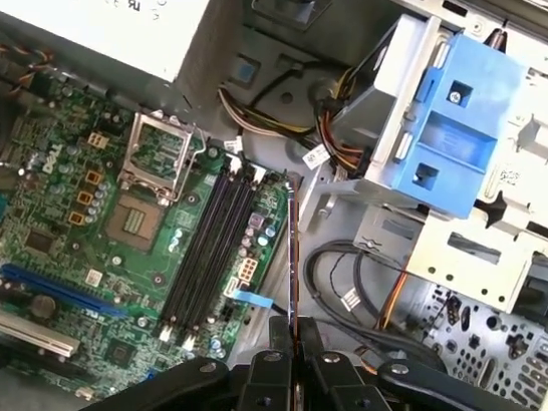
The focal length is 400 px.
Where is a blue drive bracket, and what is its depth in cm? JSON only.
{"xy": [464, 96], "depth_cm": 19.7}
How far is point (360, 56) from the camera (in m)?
0.30
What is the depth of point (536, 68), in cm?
19.6
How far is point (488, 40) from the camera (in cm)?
19.3
